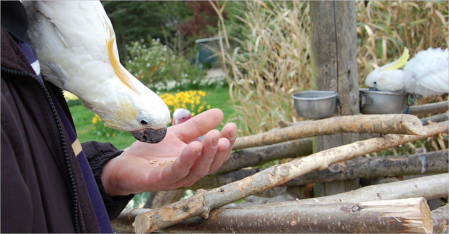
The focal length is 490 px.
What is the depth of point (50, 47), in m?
0.710
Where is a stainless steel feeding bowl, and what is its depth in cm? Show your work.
Location: (382, 102)
Endpoints: (360, 101), (407, 103)
Span in the image = √((407 − 360)² + (103 − 101)²) = 47 px
Physical span ≈ 14.0 cm
Depth = focal length × physical span / span in the image = 490 × 14.0 / 47 = 146.0 cm
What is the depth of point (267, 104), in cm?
211.4
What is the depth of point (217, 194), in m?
0.981
